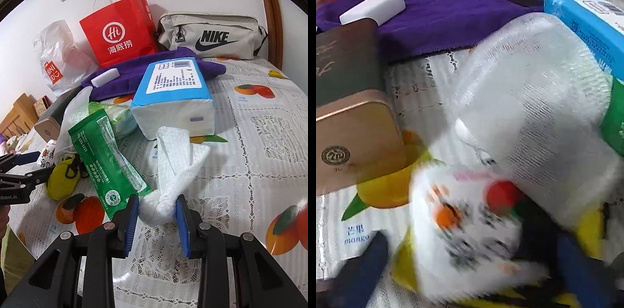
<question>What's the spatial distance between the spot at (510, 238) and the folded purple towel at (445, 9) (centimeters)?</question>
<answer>31.7 centimetres</answer>
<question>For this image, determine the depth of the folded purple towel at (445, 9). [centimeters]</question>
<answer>30.8 centimetres</answer>
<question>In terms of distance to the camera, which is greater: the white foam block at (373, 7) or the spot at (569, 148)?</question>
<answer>the white foam block at (373, 7)</answer>
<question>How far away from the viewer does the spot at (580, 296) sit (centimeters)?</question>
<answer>7.4 centimetres</answer>
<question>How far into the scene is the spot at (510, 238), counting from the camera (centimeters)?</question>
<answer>10.3 centimetres</answer>
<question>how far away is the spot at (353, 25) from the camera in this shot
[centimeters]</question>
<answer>17.3 centimetres</answer>
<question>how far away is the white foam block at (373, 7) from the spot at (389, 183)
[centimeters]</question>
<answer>23.6 centimetres</answer>
